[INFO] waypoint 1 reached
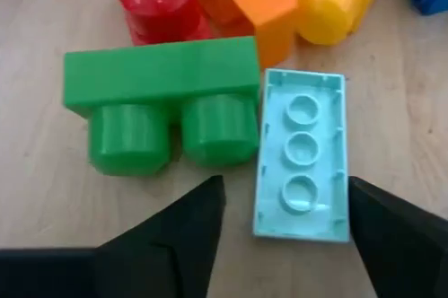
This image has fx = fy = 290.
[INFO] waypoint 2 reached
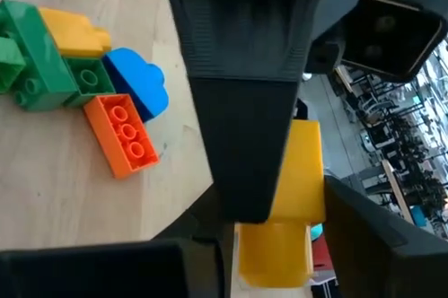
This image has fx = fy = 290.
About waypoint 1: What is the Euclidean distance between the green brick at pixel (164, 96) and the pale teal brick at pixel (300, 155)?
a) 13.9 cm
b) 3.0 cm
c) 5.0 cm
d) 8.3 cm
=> c) 5.0 cm
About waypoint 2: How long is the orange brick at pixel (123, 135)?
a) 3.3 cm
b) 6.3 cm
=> b) 6.3 cm
